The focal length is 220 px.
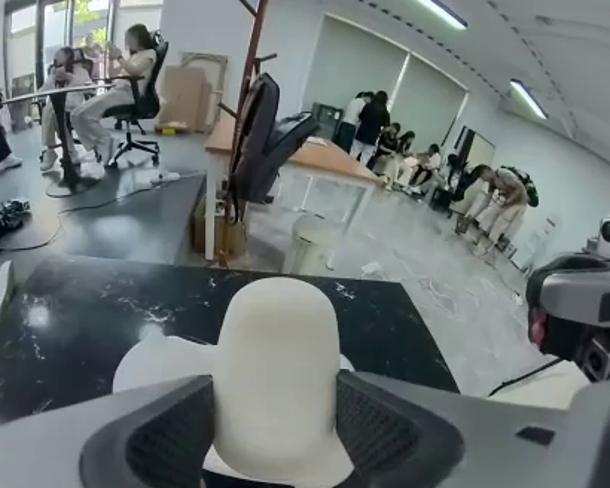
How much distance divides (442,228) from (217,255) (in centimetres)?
357.4

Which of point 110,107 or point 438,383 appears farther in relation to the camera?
point 110,107

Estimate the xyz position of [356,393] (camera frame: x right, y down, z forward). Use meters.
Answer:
(0.021, 0.056, 0.075)

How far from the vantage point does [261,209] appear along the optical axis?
7.213 feet

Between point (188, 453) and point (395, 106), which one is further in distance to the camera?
point (395, 106)

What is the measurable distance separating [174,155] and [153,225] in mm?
1366

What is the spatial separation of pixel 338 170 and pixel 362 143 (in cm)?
315.9

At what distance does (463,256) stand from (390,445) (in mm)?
3609

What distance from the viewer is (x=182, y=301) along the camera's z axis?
20.2cm

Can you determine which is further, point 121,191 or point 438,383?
point 121,191

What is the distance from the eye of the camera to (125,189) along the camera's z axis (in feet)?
4.35

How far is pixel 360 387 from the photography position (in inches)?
2.98

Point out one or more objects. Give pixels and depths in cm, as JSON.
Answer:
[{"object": "black marble table", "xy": [87, 323], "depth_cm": 14.2}, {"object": "white soap dish", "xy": [153, 363], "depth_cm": 10.5}]

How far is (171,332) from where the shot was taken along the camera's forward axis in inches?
6.77

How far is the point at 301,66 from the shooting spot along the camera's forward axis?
3214 millimetres

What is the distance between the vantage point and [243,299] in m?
0.10

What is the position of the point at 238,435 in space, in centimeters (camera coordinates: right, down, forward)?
(-2.5, 7.9, 7.1)

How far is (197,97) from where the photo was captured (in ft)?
9.41
